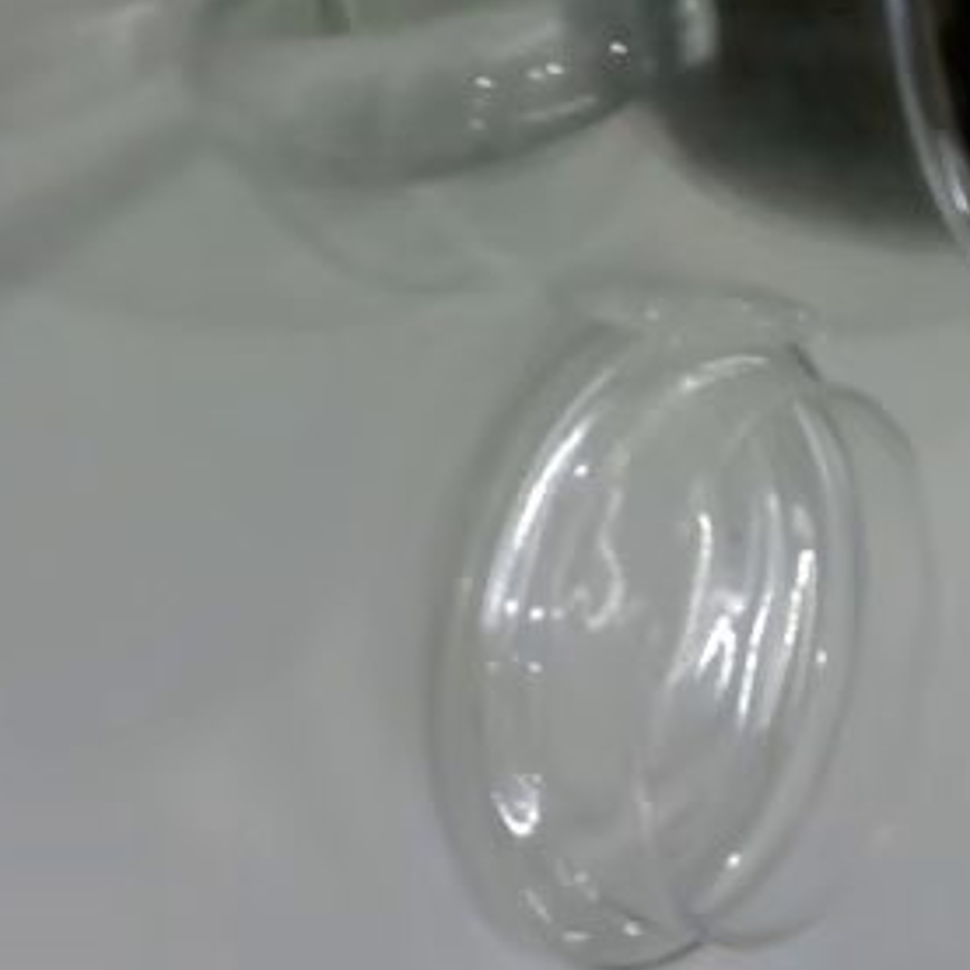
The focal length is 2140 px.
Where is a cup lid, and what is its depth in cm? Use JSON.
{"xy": [684, 646], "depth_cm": 30.6}
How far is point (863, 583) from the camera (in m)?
0.347
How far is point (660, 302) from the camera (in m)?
0.294
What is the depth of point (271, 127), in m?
0.236
